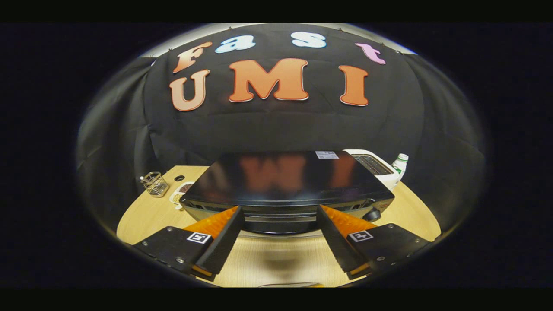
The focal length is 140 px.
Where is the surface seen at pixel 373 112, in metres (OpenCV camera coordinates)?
(0.564, -0.337, 0.661)

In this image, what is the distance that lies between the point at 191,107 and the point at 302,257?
1.022 meters

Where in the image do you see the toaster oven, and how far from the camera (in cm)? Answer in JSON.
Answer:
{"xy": [287, 181], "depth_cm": 23.9}

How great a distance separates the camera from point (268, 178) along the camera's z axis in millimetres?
251

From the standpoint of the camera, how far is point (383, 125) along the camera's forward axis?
2.256 ft

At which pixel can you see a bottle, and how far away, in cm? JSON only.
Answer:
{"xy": [399, 164], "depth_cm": 37.8}

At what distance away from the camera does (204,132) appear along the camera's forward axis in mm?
811

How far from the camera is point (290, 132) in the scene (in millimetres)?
776

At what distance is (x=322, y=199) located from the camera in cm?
19.2

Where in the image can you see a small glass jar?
(155, 183)

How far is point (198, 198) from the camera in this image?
0.629ft

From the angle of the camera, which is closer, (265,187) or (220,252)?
(220,252)

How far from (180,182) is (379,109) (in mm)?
1213

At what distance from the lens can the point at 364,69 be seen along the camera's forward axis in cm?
52.4

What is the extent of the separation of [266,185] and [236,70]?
29.66 inches

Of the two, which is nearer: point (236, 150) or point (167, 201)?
point (167, 201)

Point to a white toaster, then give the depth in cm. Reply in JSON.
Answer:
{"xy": [373, 166], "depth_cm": 38.0}

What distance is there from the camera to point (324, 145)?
2.627 ft

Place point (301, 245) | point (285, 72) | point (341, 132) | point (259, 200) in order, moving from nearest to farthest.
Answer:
point (259, 200)
point (301, 245)
point (285, 72)
point (341, 132)

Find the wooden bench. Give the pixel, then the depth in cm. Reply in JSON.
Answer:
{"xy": [276, 264], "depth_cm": 23.5}

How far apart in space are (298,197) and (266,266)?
8.61 inches

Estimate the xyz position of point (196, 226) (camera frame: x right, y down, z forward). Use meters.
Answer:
(-0.071, 0.064, 0.093)
